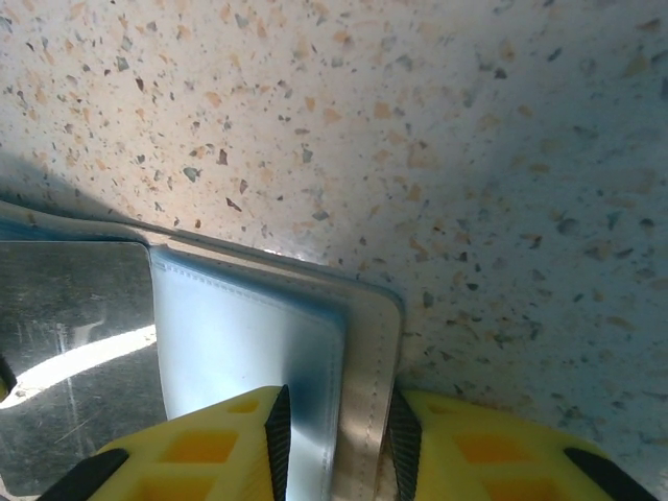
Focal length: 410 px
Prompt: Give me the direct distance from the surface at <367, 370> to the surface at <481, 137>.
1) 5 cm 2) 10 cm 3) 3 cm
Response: 1)

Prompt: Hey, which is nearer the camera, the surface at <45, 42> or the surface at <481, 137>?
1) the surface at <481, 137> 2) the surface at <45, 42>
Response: 1)

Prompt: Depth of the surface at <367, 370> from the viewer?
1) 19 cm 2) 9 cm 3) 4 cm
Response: 2)

